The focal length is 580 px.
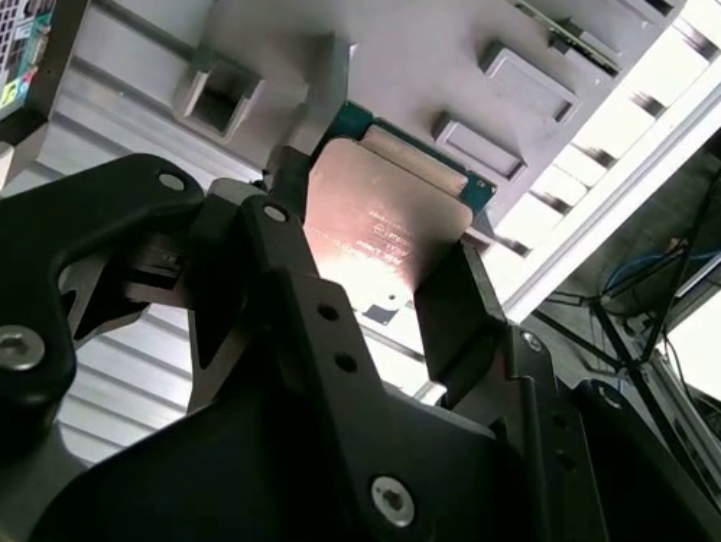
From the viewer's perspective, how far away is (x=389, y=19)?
0.31 metres

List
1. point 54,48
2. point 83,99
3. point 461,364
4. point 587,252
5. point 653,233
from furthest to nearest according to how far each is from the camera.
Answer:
point 653,233, point 587,252, point 83,99, point 54,48, point 461,364

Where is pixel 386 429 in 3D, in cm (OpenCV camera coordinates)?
(0.3, 2.0, 7.2)

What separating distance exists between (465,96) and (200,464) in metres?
0.31

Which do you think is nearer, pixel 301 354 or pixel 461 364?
pixel 301 354

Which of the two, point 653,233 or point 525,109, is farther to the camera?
point 653,233

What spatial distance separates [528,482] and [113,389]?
0.47 metres

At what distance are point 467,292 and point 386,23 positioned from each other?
22.3 centimetres

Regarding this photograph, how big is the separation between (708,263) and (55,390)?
51.18 inches

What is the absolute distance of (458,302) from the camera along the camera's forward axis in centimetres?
13.9

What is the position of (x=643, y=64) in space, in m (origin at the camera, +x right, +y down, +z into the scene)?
(0.162, -0.119, 0.332)

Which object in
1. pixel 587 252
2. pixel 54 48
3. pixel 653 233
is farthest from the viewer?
pixel 653 233

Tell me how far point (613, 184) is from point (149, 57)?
298mm

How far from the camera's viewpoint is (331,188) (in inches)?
5.46

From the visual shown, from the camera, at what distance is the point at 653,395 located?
1111 millimetres

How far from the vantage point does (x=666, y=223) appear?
1355 millimetres

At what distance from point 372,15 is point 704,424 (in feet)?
3.80

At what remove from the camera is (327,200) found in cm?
14.0

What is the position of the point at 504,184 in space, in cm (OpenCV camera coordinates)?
(8.8, -5.3, 35.4)

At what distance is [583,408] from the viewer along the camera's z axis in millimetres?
110

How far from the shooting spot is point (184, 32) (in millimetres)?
317

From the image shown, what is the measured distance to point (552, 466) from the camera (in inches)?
3.26
